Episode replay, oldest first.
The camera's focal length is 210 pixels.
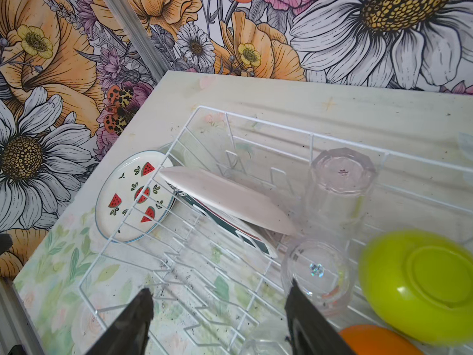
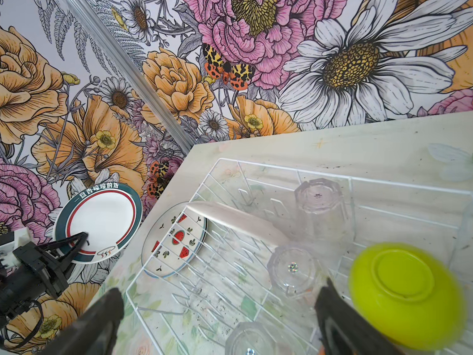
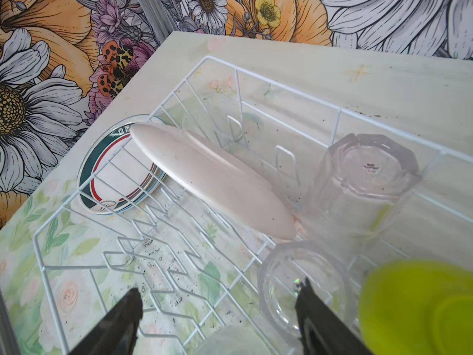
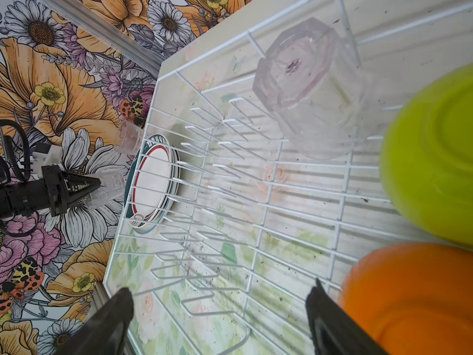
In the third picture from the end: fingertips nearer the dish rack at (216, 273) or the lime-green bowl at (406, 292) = The lime-green bowl.
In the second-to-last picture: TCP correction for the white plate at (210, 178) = Left 0.4 centimetres, up 2.2 centimetres.
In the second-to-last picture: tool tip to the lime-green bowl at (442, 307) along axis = 2.8 centimetres.
